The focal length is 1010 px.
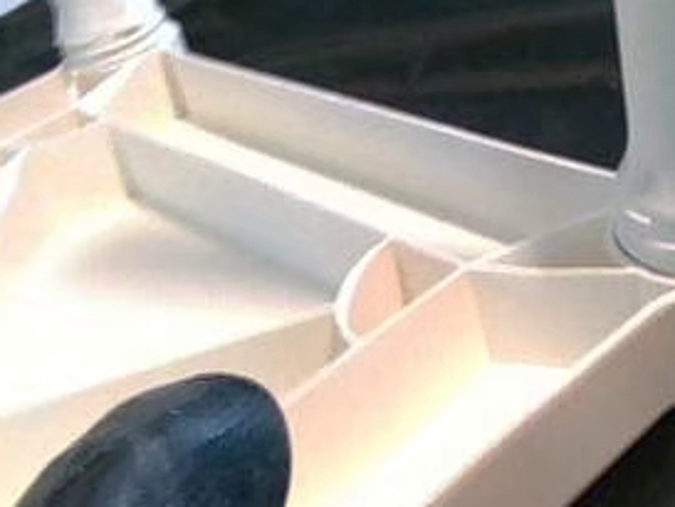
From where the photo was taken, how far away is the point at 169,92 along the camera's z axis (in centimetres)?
40.8

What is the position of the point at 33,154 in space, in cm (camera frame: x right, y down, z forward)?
(-10.0, -3.2, 36.1)

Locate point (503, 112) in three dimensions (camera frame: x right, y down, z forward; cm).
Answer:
(6.0, -5.0, 36.3)

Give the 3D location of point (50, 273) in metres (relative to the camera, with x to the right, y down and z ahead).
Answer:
(-0.089, 0.007, 0.336)

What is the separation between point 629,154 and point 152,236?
0.175 meters

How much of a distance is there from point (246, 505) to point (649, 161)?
0.482ft

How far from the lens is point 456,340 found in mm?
223

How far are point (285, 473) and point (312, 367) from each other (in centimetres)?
13.1

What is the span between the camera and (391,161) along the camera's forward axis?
313mm

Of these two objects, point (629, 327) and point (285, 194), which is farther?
point (285, 194)

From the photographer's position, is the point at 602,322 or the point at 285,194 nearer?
the point at 602,322

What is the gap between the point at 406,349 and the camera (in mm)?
215

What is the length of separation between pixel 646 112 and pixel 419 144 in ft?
0.338

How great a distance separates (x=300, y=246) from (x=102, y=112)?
0.418 ft

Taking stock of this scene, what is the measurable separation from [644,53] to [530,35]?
0.693ft

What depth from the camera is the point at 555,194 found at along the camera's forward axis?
254 millimetres

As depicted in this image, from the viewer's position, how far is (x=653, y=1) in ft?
0.624

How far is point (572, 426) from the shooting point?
18.5 cm

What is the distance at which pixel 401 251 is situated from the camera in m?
0.249

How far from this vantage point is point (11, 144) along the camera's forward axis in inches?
14.90
